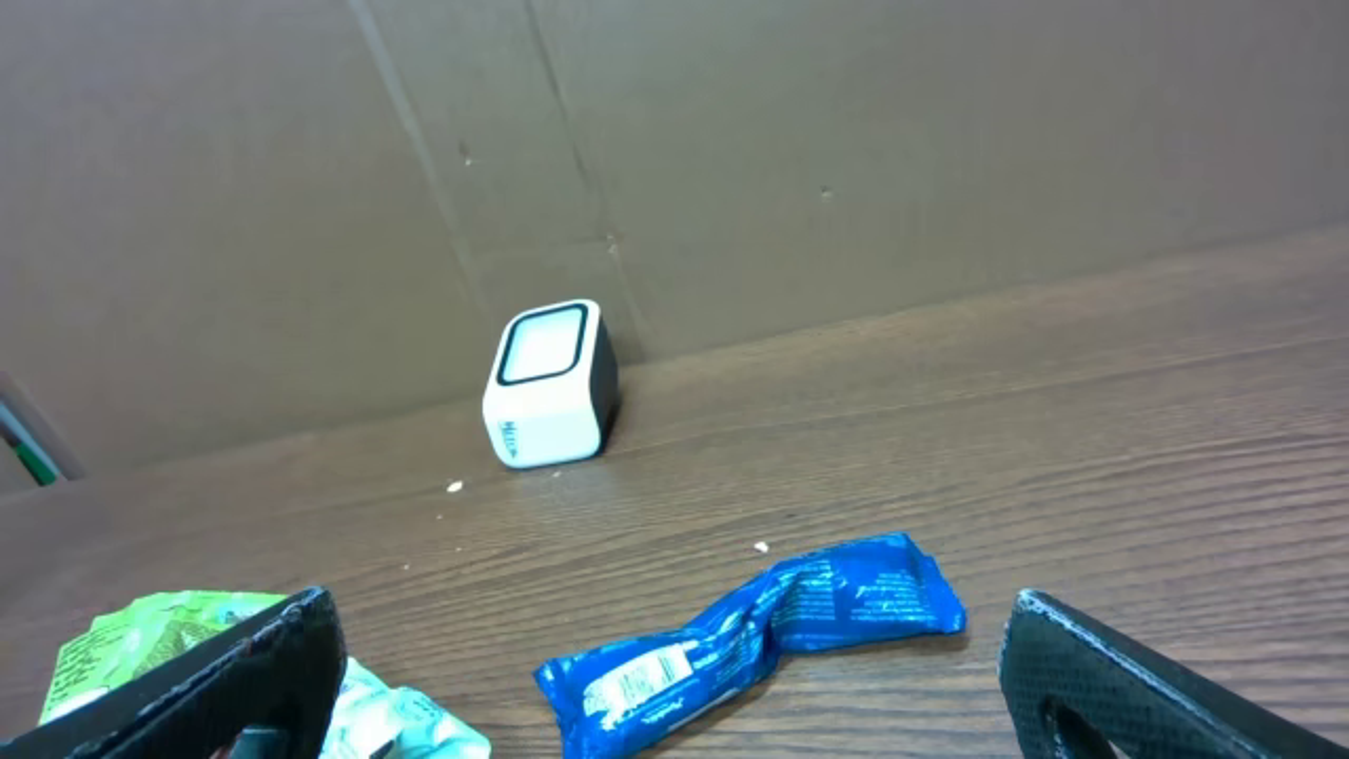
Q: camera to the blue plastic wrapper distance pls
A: 28.4 centimeters.
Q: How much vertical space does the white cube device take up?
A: 8.8 centimeters.
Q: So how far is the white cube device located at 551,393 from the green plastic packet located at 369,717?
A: 26.8 centimeters.
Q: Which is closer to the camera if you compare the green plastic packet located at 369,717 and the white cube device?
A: The green plastic packet.
